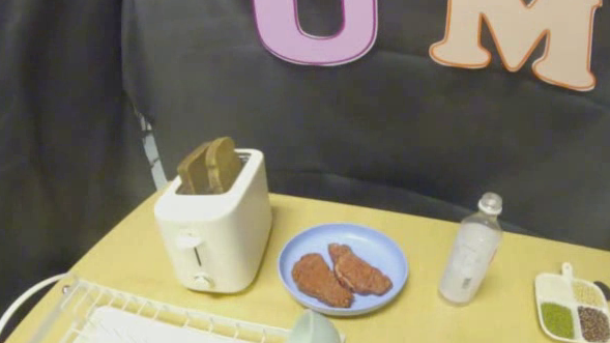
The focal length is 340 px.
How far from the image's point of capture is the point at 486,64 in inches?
22.82

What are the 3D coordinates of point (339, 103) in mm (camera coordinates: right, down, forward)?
(73, -178, 745)

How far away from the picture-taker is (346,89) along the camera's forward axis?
2.373 feet

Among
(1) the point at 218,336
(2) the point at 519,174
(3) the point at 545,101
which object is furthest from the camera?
(2) the point at 519,174

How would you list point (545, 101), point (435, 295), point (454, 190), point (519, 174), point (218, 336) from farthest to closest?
1. point (454, 190)
2. point (519, 174)
3. point (545, 101)
4. point (435, 295)
5. point (218, 336)

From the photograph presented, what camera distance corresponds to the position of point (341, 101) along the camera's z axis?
0.740 m

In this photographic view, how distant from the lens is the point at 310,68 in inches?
28.58

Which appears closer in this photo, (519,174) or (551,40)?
(551,40)

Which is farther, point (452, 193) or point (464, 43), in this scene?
point (452, 193)

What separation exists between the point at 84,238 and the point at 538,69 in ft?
3.703

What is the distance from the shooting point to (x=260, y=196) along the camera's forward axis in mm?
549

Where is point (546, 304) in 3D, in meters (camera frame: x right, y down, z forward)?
(0.383, 0.215, 0.396)

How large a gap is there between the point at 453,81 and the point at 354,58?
206 mm

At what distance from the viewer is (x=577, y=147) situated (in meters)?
0.550

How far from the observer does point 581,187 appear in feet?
1.859

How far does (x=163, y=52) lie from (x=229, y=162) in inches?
19.41

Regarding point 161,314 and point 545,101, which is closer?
point 161,314

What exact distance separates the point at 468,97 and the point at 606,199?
0.408 metres

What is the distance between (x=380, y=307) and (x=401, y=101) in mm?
481

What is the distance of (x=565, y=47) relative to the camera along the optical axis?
483 millimetres

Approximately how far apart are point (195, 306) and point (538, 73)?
78.8cm

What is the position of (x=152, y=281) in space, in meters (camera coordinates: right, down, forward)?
(-0.264, 0.198, 0.508)

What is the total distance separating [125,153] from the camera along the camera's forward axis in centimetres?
85.7
